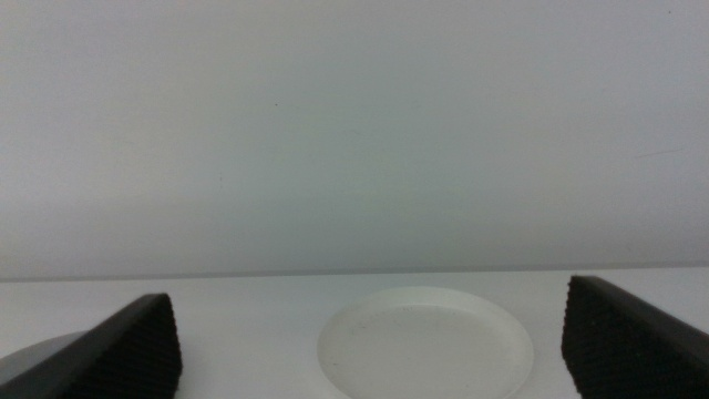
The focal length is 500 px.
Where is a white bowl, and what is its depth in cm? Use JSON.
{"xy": [427, 344], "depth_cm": 47.7}
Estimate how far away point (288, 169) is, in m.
0.633
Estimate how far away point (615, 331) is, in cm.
9.7
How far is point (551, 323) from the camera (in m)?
0.502
